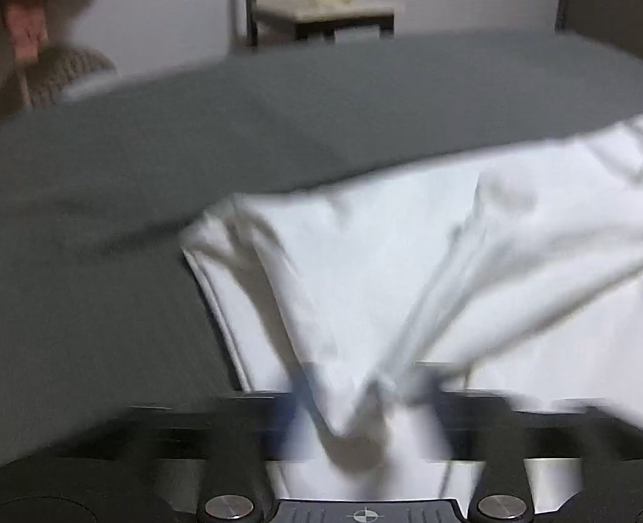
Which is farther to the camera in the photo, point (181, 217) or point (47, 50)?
point (47, 50)

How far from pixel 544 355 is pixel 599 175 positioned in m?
0.200

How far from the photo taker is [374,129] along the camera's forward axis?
1.208ft

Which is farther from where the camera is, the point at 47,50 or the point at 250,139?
the point at 47,50

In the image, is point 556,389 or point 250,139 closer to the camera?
point 556,389

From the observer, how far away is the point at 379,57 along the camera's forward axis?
55.6cm

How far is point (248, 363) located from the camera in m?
0.188

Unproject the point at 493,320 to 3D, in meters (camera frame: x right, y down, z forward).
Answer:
(0.071, 0.024, 0.186)

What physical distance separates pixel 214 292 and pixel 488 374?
0.426 feet

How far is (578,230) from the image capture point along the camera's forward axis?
0.228m

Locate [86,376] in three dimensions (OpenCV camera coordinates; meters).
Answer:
(-0.103, 0.049, 0.183)

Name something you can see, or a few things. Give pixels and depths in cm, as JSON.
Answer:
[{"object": "grey bed", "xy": [54, 235], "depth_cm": 26.5}, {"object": "white garment", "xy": [491, 266], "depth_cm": 20.3}]

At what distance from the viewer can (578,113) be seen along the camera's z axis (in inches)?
16.76

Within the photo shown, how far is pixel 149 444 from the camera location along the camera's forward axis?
3.05 inches

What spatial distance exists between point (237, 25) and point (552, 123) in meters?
1.549

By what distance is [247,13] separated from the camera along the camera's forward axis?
1.529 meters

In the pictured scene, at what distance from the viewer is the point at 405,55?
566mm

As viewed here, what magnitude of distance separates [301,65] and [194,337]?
41.7 centimetres
